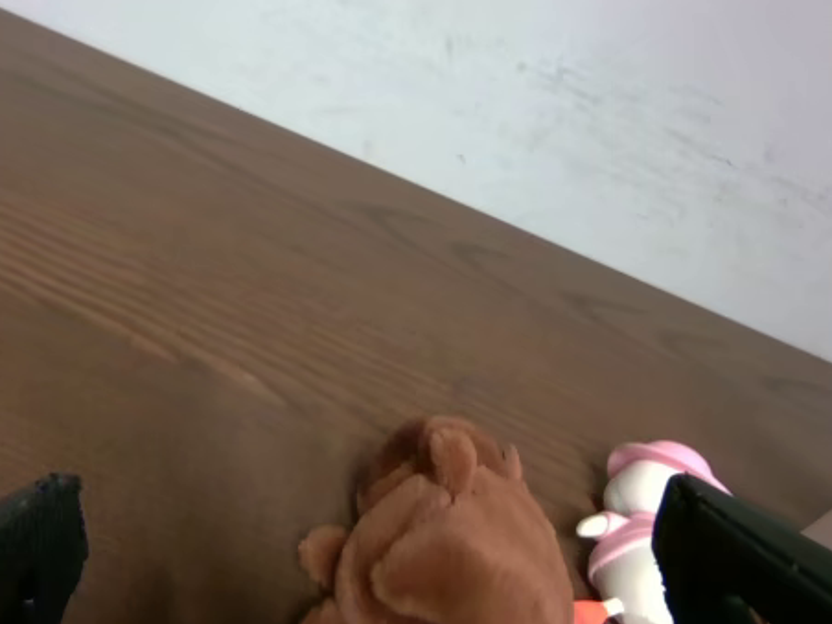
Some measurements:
Based on this wrist cam shot, is the plush at 444,560 left of where the TCP is now? True or false?
=> false
Gripper-frame vertical error to the plush at 444,560 (millimeters)? No need to be exact.
=> down: 79 mm
Estimate how much forward motion is left before the fingertips come level with the plush at 444,560. Give it in millimeters. No need to be exact.
=> 56 mm
